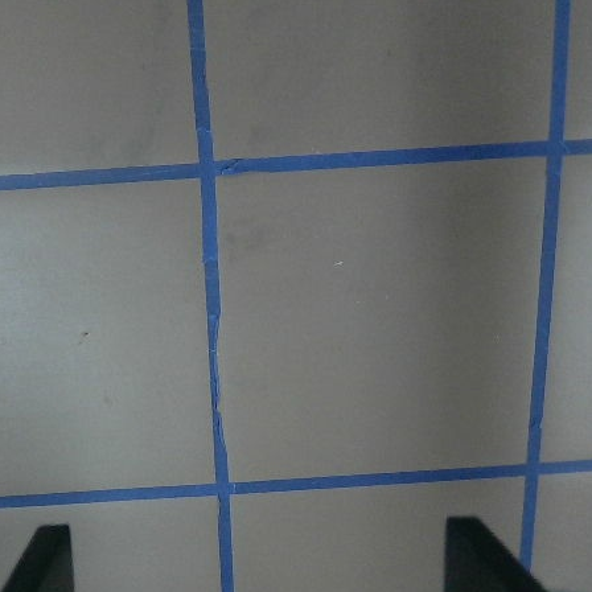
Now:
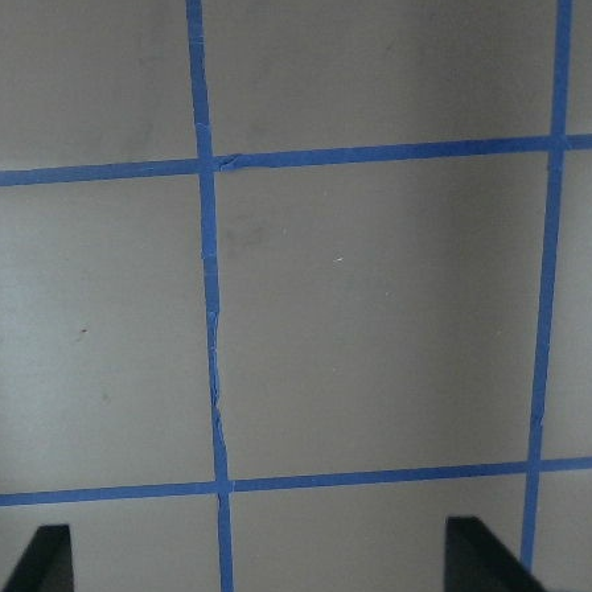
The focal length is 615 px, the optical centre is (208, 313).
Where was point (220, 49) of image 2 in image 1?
[221, 55]
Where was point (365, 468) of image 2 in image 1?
[365, 471]
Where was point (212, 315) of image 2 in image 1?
[213, 318]
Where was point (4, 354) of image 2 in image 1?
[6, 357]
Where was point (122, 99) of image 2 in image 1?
[124, 104]
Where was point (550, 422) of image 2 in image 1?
[549, 425]
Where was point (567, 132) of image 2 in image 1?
[566, 138]
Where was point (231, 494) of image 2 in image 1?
[232, 497]
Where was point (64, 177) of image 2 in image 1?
[66, 181]
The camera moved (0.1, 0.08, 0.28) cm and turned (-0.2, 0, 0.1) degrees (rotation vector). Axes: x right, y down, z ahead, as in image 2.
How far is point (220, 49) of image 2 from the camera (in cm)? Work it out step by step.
Same point in image 1: (221, 55)
Lens distortion: small
Without the rotation = (221, 55) rotated by (0.2, 0, -0.1) degrees = (221, 52)
Disparity in y = 52 − 49 = 3 px, too small to triangulate
Depth ≈ 39.6 cm
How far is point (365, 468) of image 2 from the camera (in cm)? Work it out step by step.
Same point in image 1: (365, 471)
Lens distortion: small
Without the rotation = (365, 471) rotated by (0.2, 0, -0.1) degrees = (365, 468)
Disparity in x = 365 − 365 = 0 px, too small to triangulate
Depth ≈ 46.8 cm
